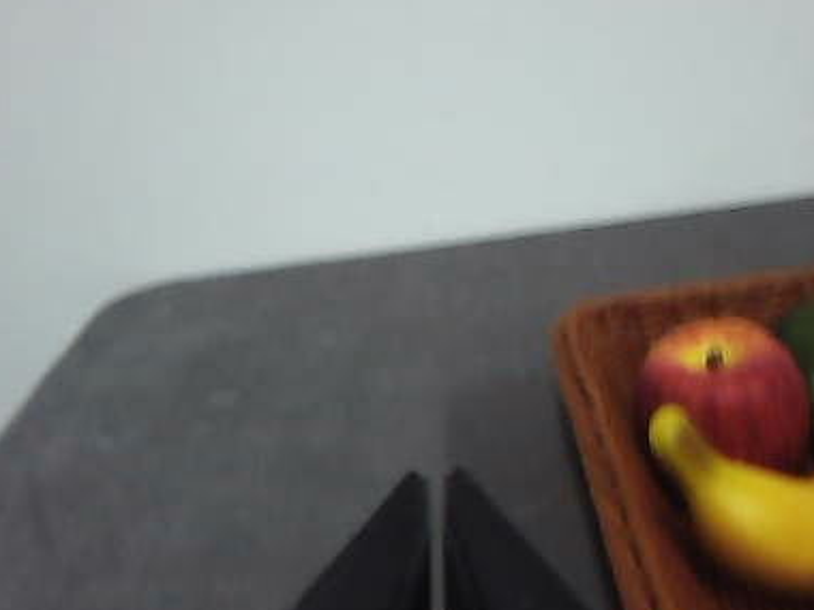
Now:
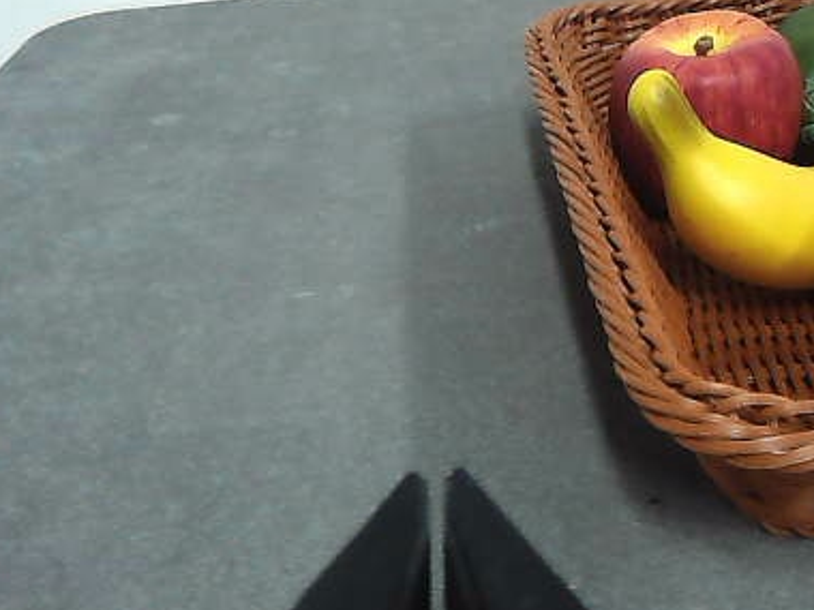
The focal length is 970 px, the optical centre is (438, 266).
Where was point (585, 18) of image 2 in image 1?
[606, 311]
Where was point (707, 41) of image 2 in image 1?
[717, 353]
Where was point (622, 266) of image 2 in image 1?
[652, 600]
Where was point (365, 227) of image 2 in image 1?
hidden
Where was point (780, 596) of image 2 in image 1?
out of view
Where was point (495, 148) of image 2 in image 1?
[530, 427]
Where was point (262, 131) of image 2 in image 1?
[312, 410]
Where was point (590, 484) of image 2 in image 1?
out of view
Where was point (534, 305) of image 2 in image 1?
hidden
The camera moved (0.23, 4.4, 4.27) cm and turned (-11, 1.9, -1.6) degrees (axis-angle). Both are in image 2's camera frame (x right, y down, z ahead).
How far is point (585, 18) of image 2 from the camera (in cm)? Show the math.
Match in image 1: (606, 311)
Lens distortion: small
Without the rotation = (606, 311) rotated by (11, -1.9, 1.6) degrees = (576, 128)
Parallax in y = 128 - 18 = 110 px
Pixels from centre = 128 - 266 = -138 px
Depth = (focal length × move down - pixels from centre × move ahead) / parallax = (970 × 4.4 - (-138) × 4.27) / 110 = (4268 - (-589.26)) / 110 = 4857.26 / 110 = 44.2 cm
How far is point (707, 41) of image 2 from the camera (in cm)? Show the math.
Match in image 1: (717, 353)
Lens distortion: small
Without the rotation = (717, 353) rotated by (11, -1.9, 1.6) degrees = (683, 174)
Parallax in y = 174 - 41 = 133 px
Pixels from centre = 174 - 266 = -92 px
Depth = (focal length × move down - pixels from centre × move ahead) / parallax = (970 × 4.4 - (-92) × 4.27) / 133 = (4268 - (-392.84)) / 133 = 4660.84 / 133 = 35.0 cm
